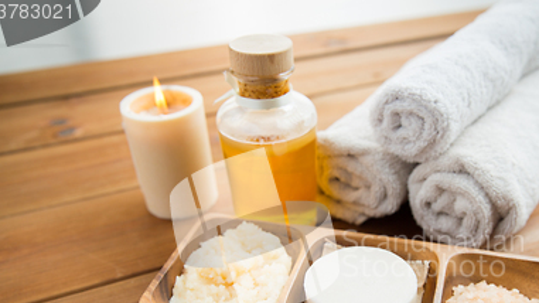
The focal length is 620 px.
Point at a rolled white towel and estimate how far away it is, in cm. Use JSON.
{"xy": [505, 159], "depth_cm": 44.8}
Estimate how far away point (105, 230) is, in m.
0.50
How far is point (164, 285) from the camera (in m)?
0.40
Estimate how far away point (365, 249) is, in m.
0.42
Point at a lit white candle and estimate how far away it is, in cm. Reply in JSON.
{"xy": [167, 145], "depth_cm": 46.4}
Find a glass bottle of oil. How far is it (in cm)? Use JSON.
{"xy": [269, 126], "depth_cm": 43.8}
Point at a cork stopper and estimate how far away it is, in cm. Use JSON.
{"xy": [261, 55], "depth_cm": 40.3}
